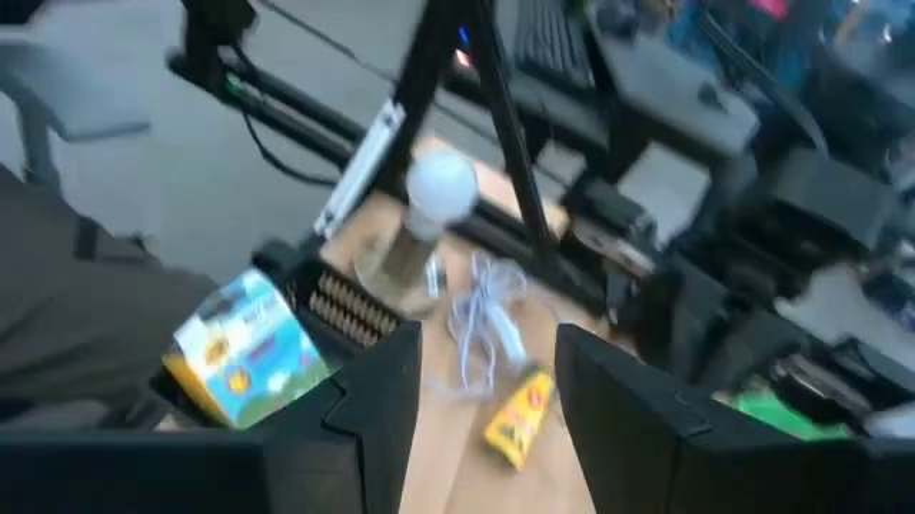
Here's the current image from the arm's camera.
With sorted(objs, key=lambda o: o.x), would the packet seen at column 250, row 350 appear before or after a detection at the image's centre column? before
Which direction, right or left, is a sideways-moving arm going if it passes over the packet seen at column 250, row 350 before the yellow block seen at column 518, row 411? right
